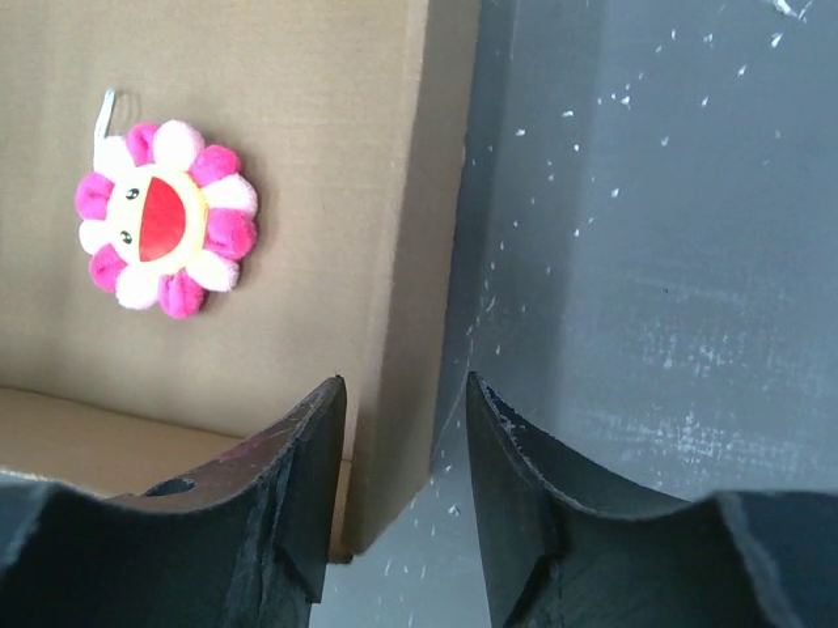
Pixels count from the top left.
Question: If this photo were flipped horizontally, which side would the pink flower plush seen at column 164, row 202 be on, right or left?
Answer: Right.

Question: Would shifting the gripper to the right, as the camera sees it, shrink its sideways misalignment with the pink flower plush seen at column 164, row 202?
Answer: No.

